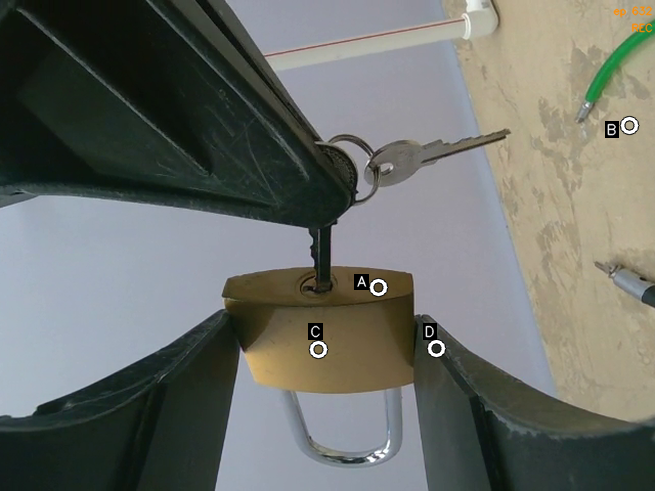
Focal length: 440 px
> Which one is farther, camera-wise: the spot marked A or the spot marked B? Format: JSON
{"value": "spot marked B"}
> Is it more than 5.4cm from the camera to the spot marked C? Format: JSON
{"value": true}
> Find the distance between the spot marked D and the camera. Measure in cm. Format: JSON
{"value_cm": 10.6}
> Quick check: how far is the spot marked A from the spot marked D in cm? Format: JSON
{"value_cm": 2.9}
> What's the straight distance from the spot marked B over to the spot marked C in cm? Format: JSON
{"value_cm": 43.9}
